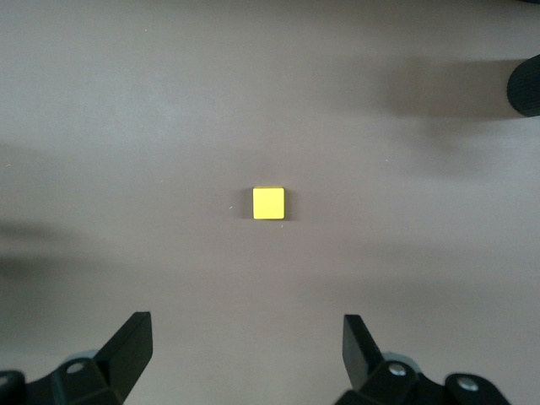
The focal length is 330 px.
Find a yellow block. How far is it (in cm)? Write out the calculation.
Pixel: (268, 198)
Opposite edges: (268, 187), (268, 218)
Span in the image = 218 - 187 = 31 px
Actual span ≈ 5.1 cm
Distance from the camera = focal length * actual span / span in the image = 330 * 5.1 / 31 = 54.3 cm
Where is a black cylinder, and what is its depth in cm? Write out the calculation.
Pixel: (524, 82)
Opposite edges: (523, 62), (523, 115)
Span in the image = 115 - 62 = 53 px
Actual span ≈ 8.3 cm
Distance from the camera = focal length * actual span / span in the image = 330 * 8.3 / 53 = 51.7 cm
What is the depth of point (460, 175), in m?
0.567
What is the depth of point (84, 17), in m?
0.546
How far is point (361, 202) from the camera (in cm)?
57.6
